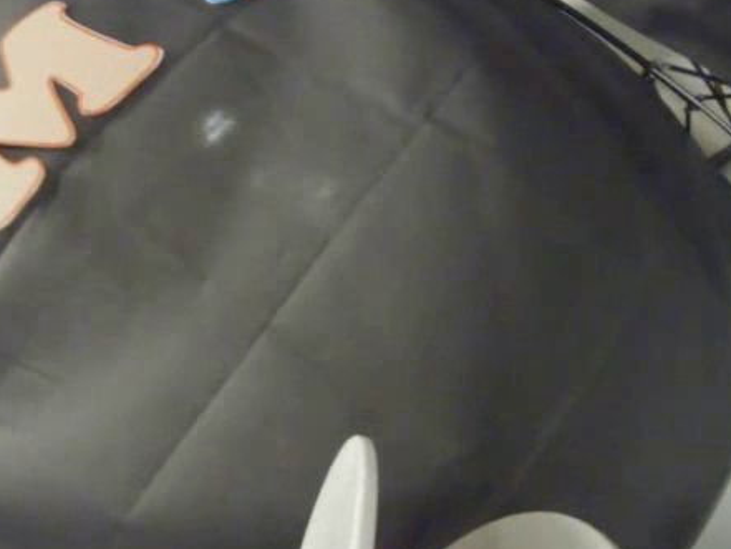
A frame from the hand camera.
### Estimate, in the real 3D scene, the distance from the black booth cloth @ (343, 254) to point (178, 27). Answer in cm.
45.6

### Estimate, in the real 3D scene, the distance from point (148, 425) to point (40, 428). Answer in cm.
15.3

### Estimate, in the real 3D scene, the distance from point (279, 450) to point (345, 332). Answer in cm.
16.2

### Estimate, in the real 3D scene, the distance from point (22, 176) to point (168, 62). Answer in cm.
25.4

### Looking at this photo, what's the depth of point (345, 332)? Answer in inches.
22.2

